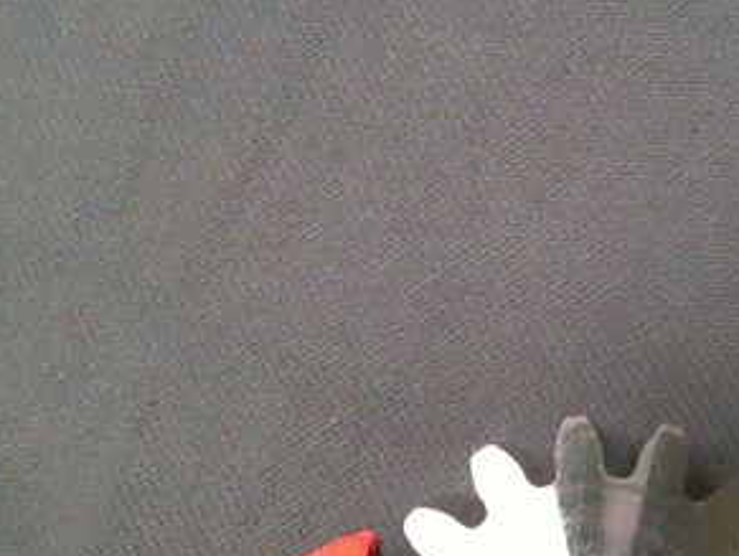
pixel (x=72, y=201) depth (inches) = 4.7
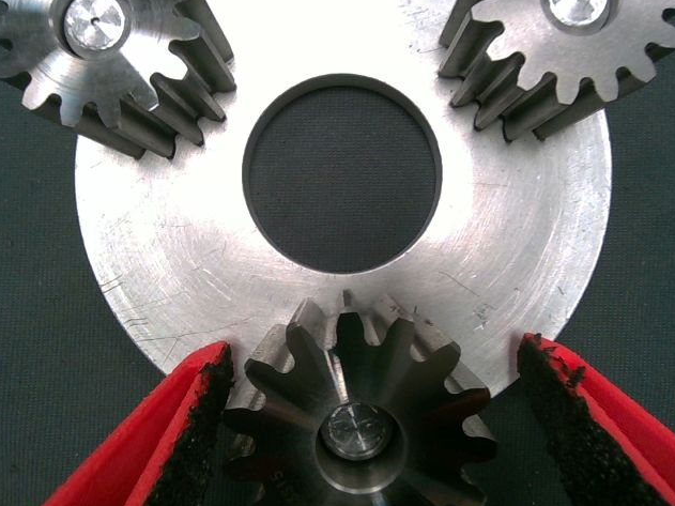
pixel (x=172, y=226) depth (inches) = 4.1
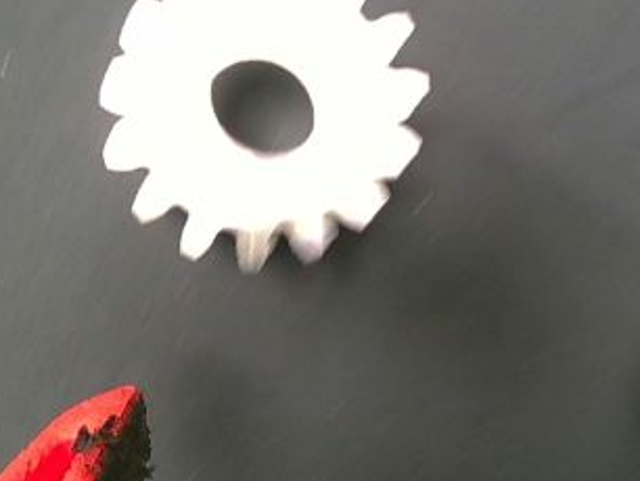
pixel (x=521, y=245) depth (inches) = 5.0
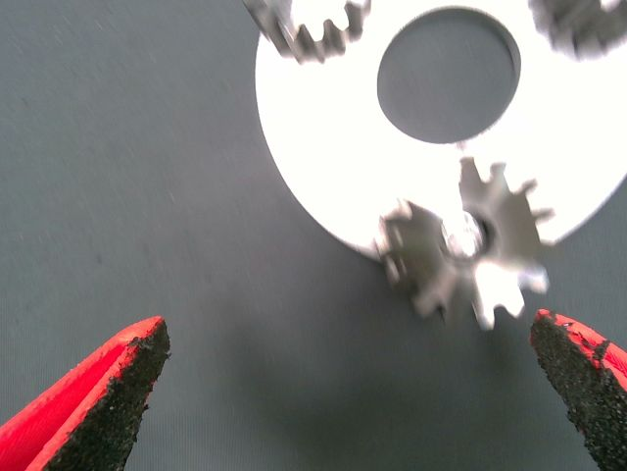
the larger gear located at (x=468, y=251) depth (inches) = 4.6
